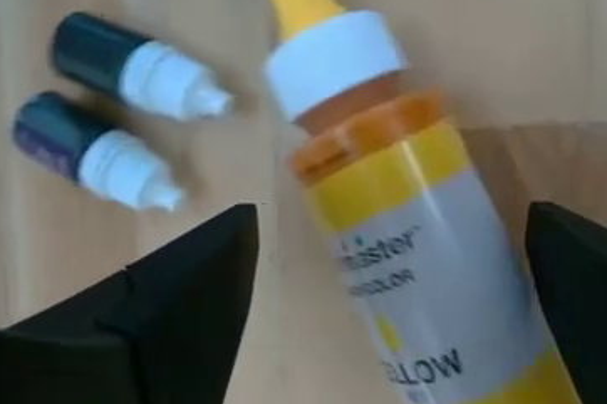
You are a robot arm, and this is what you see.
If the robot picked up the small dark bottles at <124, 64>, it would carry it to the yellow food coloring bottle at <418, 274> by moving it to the right in the frame.
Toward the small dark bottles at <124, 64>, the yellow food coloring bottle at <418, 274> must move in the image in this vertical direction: up.
